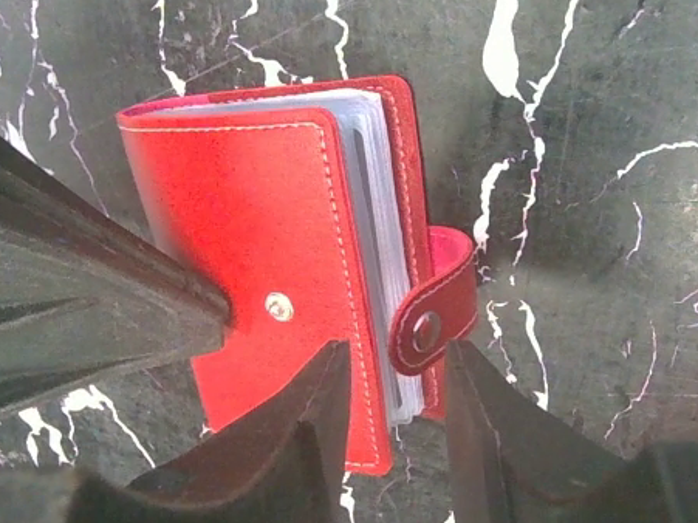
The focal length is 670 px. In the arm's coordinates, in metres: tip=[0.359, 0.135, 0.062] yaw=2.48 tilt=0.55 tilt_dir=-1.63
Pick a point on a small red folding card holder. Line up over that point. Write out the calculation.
Small red folding card holder: at (242, 181)
Spot straight below the gripper: (406, 294)
Gap right in the image ≈ -0.038 m
Gap up in the image ≈ 0.030 m
Image right, in the arm's axes = (cos(yaw), sin(yaw)) = (cos(2.48), sin(2.48)) = (-0.789, 0.614)
Image up, in the arm's axes = (-sin(yaw), cos(yaw)) = (-0.614, -0.789)
Move = gap right * image right + gap up * image up = -0.038 * (-0.789, 0.614) + 0.030 * (-0.614, -0.789) = (0.012, -0.047) m
Target = tip + move = (0.359, 0.135) + (0.012, -0.047) = (0.371, 0.088) m
Length of the move = sqrt(0.012^2 + (-0.047)^2) = 0.049 m
Lined up before moving (within 0.02 m)? 0.049 >= 0.02, so no
